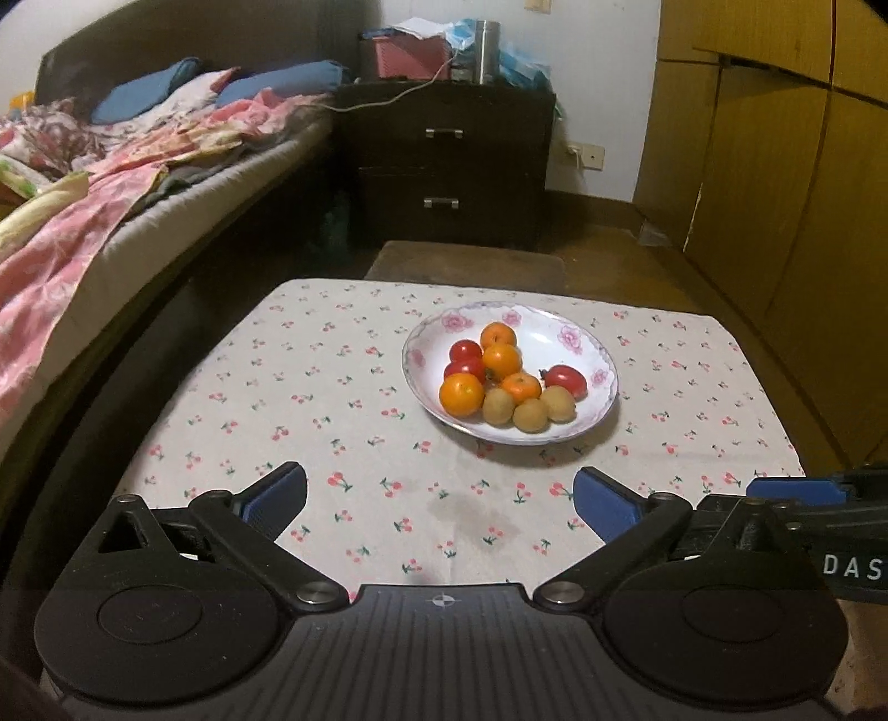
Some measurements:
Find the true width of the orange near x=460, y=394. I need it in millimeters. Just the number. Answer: 34
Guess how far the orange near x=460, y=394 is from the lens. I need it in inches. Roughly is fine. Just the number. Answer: 12
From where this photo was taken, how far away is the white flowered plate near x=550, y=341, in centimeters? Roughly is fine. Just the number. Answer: 41
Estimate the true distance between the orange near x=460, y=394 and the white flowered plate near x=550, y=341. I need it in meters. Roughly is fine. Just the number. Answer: 0.14
